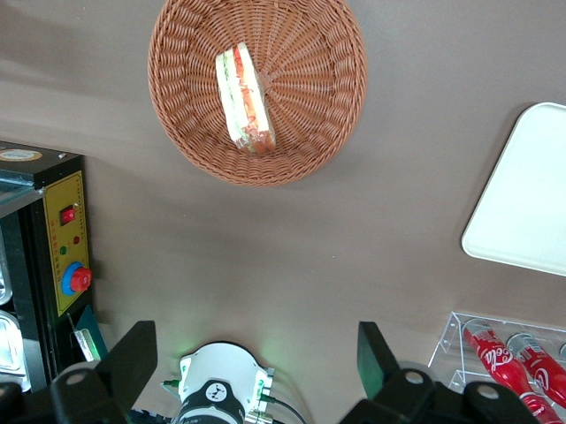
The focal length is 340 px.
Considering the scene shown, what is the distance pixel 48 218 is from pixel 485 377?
852 mm

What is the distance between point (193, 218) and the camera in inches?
23.86

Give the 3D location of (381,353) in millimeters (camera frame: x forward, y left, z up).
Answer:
(119, -34, -48)

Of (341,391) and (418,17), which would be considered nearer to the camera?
(418,17)

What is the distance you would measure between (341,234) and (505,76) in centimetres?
33.9

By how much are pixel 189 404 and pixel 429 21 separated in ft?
2.33

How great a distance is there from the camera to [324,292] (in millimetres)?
656

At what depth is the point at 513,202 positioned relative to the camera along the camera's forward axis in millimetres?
564

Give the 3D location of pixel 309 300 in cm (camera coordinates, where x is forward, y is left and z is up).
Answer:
(66.5, -4.6, -16.3)

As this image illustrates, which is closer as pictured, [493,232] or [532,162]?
[532,162]

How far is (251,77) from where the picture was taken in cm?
42.8

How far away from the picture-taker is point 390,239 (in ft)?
1.98

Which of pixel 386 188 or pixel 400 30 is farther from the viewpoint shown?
pixel 386 188

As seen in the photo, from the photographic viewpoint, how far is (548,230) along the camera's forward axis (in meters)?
0.58

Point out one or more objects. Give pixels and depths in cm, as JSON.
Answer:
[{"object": "tray", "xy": [531, 194], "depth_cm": 55.7}, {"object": "sandwich", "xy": [246, 98], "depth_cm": 42.3}, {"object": "basket", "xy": [310, 79], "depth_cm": 49.6}]

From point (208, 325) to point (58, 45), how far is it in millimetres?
545

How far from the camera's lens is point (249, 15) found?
470mm

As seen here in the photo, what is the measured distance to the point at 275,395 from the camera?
2.540 feet
